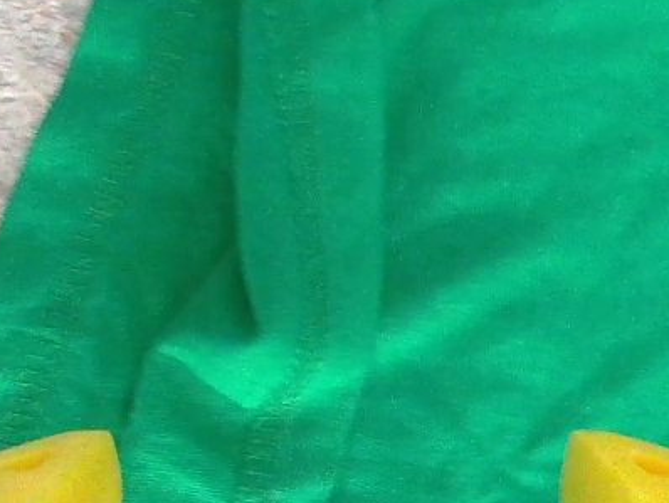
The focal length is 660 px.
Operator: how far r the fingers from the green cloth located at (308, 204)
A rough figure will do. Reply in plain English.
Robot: Straight-line range from the fingertips to the green cloth located at (308, 204): 5cm.
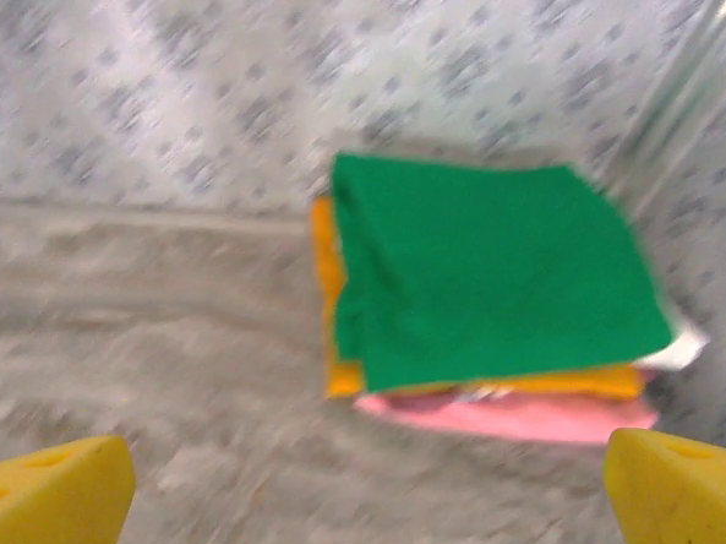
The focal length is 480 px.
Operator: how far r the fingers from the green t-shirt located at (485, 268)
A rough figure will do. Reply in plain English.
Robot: Straight-line range from the fingertips to the green t-shirt located at (485, 268): 27cm.
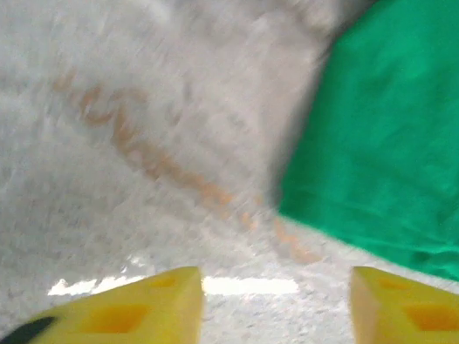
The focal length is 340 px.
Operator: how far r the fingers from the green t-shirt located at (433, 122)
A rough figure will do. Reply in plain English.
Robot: Straight-line range from the fingertips to the green t-shirt located at (433, 122): 12cm.
